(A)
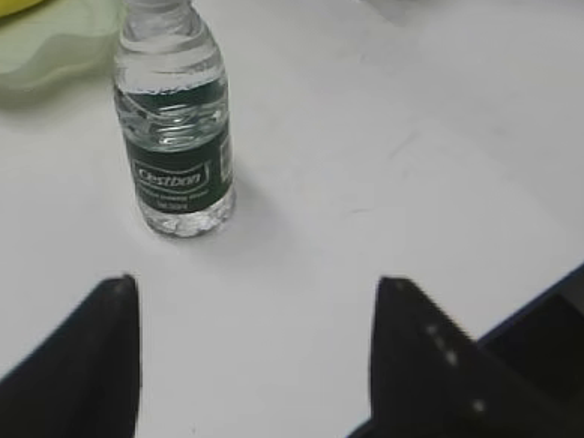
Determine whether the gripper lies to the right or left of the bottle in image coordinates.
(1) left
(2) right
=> (2) right
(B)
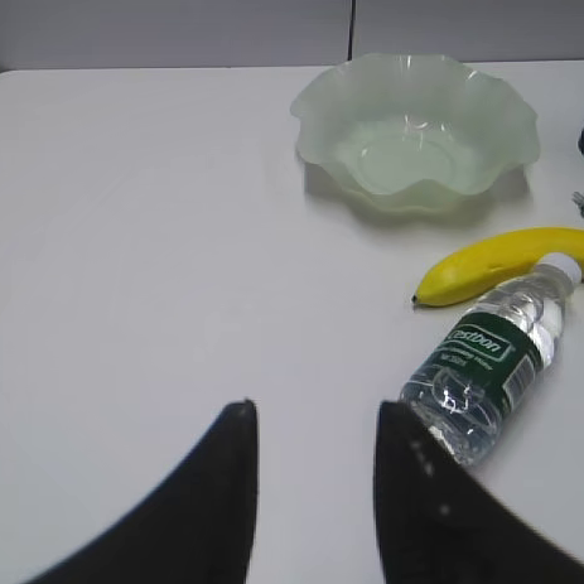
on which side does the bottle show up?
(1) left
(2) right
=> (2) right
